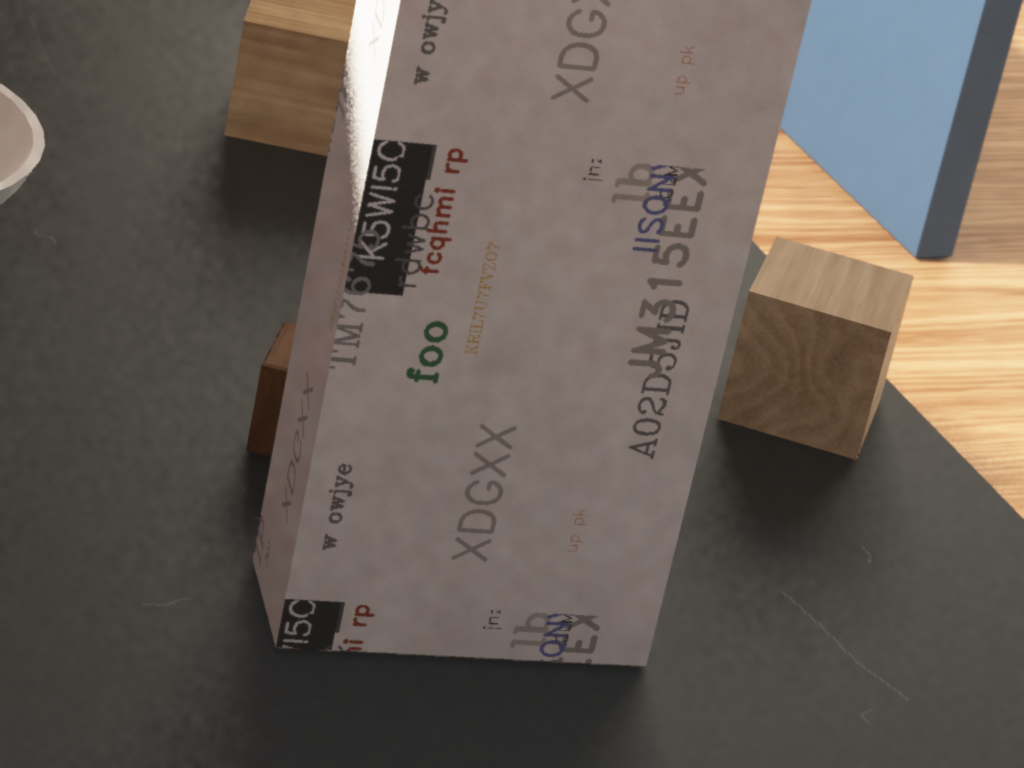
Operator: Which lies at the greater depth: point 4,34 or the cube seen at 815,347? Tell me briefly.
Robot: Probably point 4,34.
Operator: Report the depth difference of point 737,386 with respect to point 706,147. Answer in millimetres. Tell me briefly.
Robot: Looks like 177 mm.
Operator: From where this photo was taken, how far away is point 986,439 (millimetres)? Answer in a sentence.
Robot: I'd estimate 2491 mm.
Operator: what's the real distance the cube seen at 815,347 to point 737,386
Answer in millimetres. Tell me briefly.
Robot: Best guess: 24 mm.
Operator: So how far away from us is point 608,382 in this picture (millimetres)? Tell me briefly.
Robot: Looks like 794 mm.
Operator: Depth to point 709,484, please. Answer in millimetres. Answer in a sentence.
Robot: That's 919 mm.
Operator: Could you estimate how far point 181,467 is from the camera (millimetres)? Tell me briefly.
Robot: Close to 875 mm.
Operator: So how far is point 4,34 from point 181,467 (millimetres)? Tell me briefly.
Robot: roughly 254 mm
